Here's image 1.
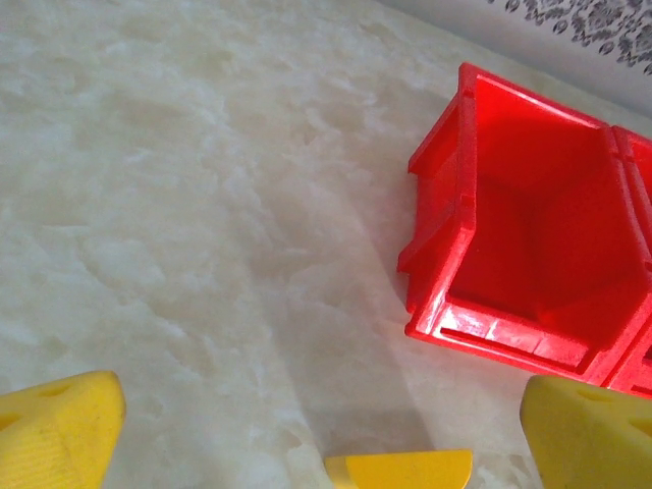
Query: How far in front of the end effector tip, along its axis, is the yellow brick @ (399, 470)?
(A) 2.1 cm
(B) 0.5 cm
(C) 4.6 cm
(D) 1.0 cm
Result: C
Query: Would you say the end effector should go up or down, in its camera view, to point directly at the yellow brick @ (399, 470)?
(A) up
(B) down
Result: B
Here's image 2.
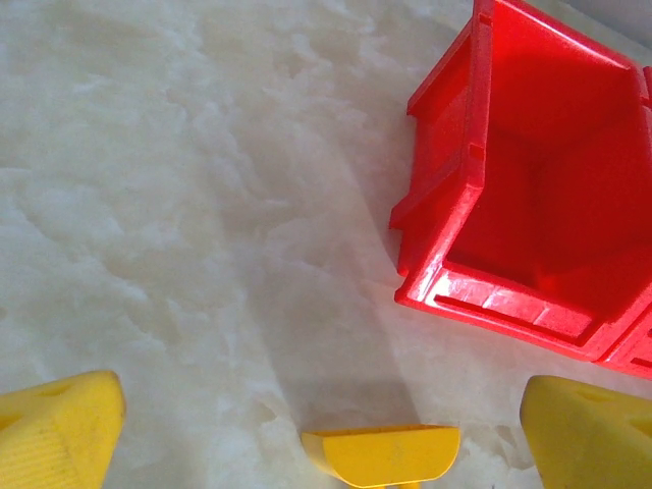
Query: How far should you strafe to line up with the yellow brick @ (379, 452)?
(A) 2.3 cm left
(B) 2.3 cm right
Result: B
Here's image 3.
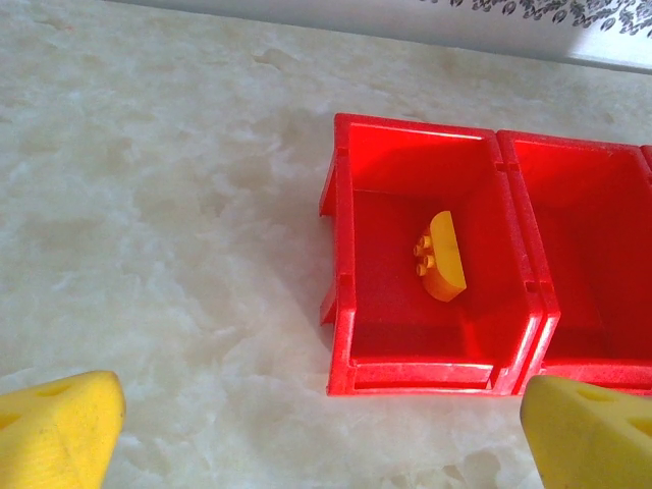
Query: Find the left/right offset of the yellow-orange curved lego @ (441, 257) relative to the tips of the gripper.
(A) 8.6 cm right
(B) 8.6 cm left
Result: A
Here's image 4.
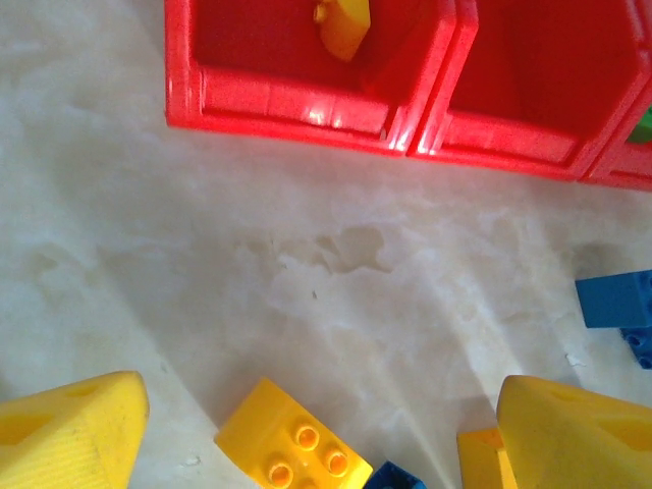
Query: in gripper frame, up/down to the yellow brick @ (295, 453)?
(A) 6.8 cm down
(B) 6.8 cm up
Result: A
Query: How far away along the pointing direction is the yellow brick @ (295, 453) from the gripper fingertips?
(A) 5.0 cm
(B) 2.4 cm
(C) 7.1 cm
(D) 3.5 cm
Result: D
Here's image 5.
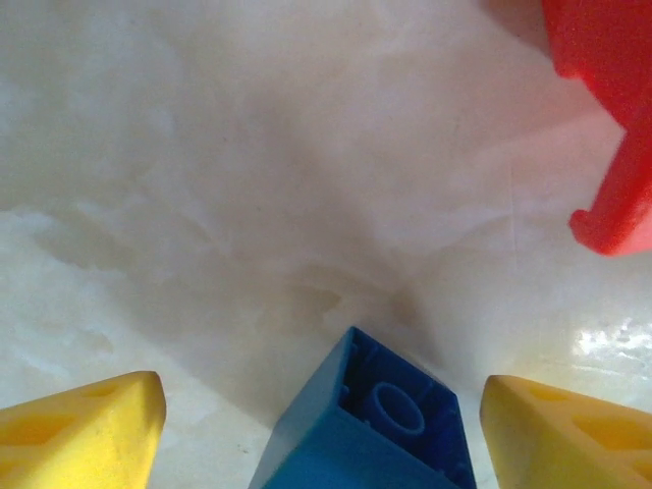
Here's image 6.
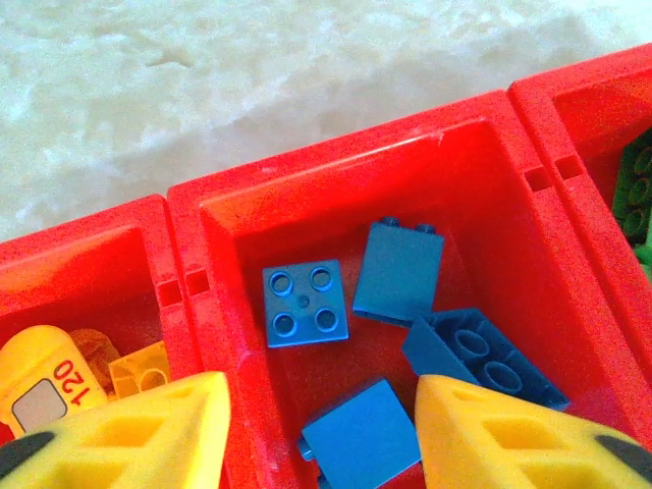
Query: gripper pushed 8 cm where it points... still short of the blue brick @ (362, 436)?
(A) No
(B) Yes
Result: A
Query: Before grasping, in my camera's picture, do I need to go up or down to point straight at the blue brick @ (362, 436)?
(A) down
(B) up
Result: A
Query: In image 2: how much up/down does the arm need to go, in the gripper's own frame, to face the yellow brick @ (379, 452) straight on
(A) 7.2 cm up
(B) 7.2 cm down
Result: B
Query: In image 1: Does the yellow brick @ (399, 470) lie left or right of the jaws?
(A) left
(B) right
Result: B
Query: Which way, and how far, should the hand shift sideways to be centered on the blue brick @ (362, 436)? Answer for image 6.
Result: 1.5 cm right
